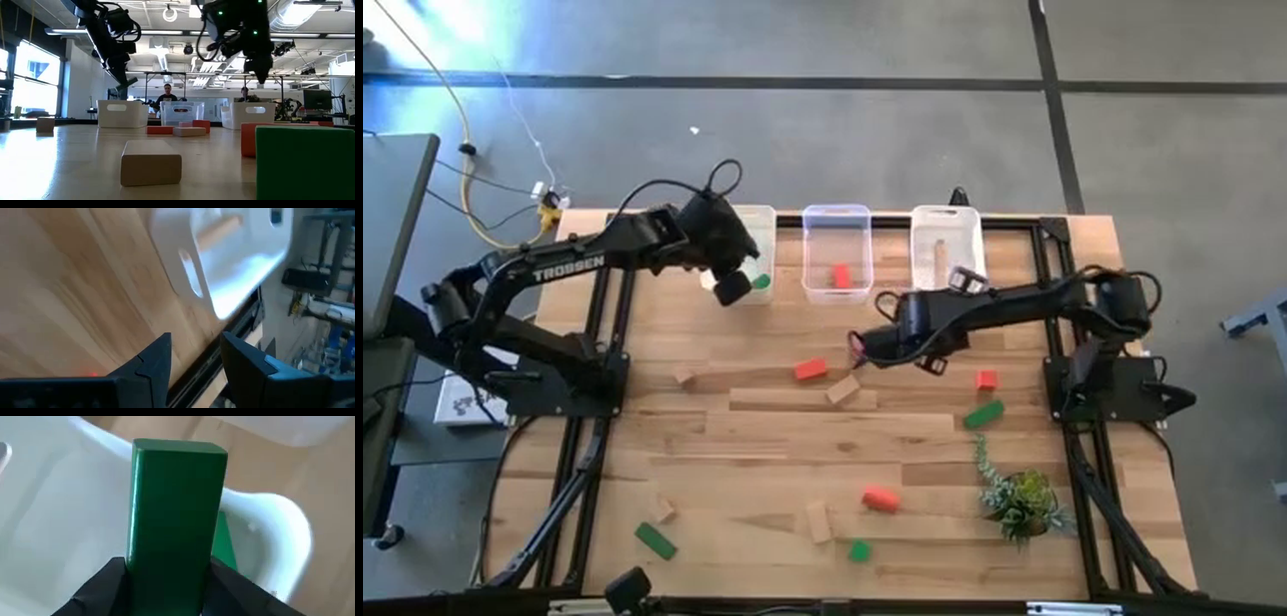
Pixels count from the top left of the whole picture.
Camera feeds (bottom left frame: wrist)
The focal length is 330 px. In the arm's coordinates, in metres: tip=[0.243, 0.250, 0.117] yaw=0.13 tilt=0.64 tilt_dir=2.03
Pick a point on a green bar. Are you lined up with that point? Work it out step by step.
Green bar: pixel (174, 551)
Where the gripper would land if lowered vertically: (163, 574)
Gap right in the image ≈ 0.006 m
Gap up in the image ≈ 0.004 m
Image right, in the arm's axes = (cos(yaw), sin(yaw)) = (cos(0.13), sin(0.13)) = (0.992, 0.130)
Image up, in the arm's axes = (-sin(yaw), cos(yaw)) = (-0.130, 0.992)
Move = gap right × image right + gap up × image up = 0.006 × (0.992, 0.130) + 0.004 × (-0.130, 0.992) = (0.005, 0.005) m
Target = tip + move = (0.243, 0.250) + (0.005, 0.005) = (0.248, 0.255) m
Distance to move = √(0.005² + 0.005²) = 0.007 m
Lined up (within 0.02 m)? 0.007 < 0.02, so yes
